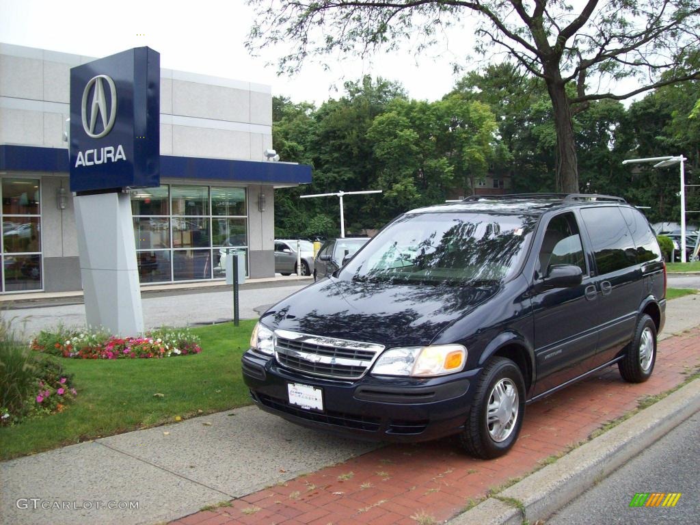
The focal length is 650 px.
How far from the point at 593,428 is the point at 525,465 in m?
1.19

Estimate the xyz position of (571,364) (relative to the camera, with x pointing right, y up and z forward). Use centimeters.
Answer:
(188, -87, 555)

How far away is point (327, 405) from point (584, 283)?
2.77 meters

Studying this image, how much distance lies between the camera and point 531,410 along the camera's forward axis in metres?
5.97

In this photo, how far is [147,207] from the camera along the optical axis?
21359 mm

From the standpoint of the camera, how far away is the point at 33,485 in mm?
4047

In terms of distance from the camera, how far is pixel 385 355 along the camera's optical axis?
425 cm

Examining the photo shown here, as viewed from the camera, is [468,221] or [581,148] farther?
[581,148]

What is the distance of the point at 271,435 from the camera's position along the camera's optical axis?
5.14 metres

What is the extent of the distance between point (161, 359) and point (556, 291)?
15.8 feet

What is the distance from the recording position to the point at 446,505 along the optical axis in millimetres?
3859

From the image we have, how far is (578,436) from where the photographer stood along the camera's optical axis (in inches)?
204

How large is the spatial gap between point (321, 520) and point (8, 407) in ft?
9.68

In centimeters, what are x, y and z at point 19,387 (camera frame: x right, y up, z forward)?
(-266, -100, 524)

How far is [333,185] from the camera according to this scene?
56438mm

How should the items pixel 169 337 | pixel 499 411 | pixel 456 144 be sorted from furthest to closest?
1. pixel 456 144
2. pixel 169 337
3. pixel 499 411

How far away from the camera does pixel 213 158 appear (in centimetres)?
2150

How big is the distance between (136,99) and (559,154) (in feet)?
25.6

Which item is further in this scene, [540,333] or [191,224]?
[191,224]

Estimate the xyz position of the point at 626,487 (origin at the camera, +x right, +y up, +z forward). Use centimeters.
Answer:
(189, -154, 446)

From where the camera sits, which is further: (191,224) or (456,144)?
(456,144)

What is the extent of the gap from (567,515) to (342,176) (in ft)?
172

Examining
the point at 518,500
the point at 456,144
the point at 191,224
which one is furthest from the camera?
the point at 456,144
